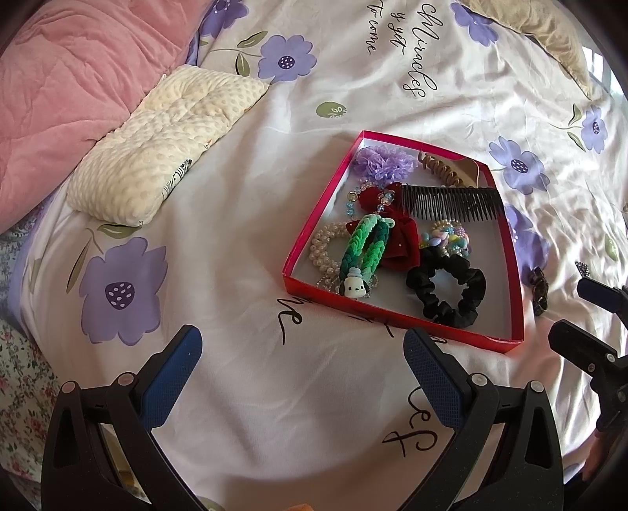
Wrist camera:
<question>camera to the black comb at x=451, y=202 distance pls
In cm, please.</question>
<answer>About 23.2 centimeters</answer>
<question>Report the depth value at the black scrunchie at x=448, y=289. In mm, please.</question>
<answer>About 184 millimeters</answer>
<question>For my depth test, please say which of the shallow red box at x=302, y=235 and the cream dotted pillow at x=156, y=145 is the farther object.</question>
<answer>The cream dotted pillow</answer>
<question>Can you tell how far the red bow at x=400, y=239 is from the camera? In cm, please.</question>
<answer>About 20.3 centimeters</answer>
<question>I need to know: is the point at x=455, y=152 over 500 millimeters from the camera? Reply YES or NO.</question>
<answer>NO</answer>
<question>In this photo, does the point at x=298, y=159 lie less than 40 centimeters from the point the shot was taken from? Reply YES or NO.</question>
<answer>YES</answer>
